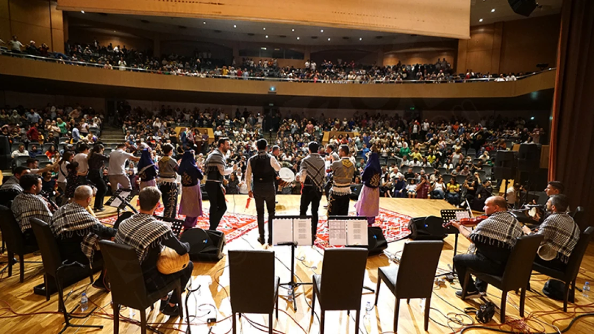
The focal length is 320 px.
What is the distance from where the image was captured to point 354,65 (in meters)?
20.9

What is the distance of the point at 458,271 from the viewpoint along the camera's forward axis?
11.8ft

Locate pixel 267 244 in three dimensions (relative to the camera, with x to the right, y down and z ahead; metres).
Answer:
(-0.47, 1.24, 5.16)

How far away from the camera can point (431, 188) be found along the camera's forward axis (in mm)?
9430

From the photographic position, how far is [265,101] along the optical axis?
19312 mm

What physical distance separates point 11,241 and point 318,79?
1595 centimetres

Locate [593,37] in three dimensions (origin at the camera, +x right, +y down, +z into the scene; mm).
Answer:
(4457, -1953, 4871)

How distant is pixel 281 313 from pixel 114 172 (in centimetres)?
516

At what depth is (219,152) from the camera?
4.91 m

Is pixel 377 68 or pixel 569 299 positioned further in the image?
pixel 377 68

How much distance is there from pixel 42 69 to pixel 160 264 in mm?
14473

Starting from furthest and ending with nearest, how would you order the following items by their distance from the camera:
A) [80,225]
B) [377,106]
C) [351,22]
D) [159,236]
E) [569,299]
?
[377,106], [569,299], [80,225], [159,236], [351,22]

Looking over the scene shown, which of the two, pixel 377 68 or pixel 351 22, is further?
pixel 377 68

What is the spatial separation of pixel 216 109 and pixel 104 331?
1718cm

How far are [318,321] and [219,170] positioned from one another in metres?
2.63

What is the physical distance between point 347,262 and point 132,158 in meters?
5.26

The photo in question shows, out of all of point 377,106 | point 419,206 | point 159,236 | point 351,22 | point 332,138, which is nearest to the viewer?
point 351,22

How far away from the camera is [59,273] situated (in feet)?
9.81

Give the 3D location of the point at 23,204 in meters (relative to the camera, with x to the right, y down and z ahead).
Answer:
(-2.98, 0.41, 3.53)

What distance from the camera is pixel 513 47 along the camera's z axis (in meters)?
17.0

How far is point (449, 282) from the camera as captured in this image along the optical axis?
13.3ft

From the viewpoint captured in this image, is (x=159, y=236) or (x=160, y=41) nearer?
(x=159, y=236)

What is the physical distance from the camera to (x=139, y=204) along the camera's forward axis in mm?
2570
